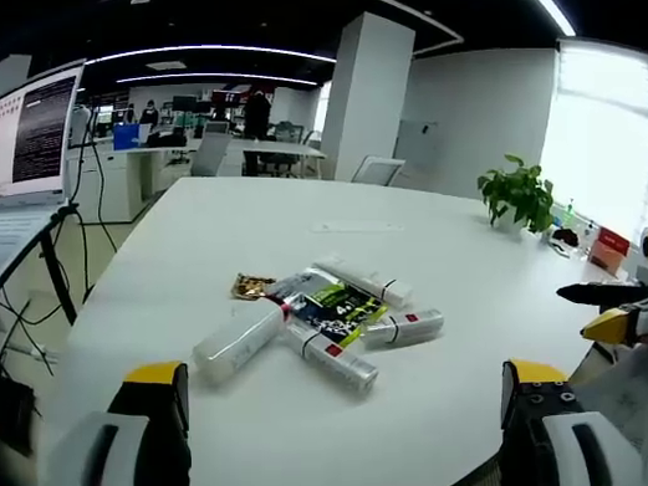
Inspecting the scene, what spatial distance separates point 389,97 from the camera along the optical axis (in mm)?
2759

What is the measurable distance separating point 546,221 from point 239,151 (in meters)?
2.387

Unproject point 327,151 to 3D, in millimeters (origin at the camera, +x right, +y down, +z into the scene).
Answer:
(33, -1150, 3154)

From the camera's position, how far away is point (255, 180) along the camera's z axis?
42.01 inches

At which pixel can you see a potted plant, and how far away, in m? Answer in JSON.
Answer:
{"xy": [515, 194], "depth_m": 0.820}

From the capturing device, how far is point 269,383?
0.249 meters

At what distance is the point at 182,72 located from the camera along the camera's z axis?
4.657 m

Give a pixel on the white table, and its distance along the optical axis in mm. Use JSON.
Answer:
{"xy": [440, 235], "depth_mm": 760}

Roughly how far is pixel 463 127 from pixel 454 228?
2609mm

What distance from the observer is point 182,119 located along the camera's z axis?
14.828 feet

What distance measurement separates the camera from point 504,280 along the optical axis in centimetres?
53.5

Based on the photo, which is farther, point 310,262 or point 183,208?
point 183,208

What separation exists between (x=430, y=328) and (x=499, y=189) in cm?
90.8

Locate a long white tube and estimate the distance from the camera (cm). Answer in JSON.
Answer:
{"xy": [235, 341], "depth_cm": 25.2}

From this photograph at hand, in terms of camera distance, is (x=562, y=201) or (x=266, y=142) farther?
(x=266, y=142)

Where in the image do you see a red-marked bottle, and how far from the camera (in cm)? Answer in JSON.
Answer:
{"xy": [331, 359], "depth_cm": 25.9}

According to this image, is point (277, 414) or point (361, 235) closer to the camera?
point (277, 414)

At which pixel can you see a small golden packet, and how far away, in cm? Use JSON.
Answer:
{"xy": [248, 286], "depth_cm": 40.0}

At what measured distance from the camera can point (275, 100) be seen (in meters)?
6.040

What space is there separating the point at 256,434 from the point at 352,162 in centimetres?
305.8

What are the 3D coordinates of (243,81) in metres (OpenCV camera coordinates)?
(-2.121, -4.048, 5.507)

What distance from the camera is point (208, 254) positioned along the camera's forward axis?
47.8 centimetres

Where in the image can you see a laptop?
(24, 136)
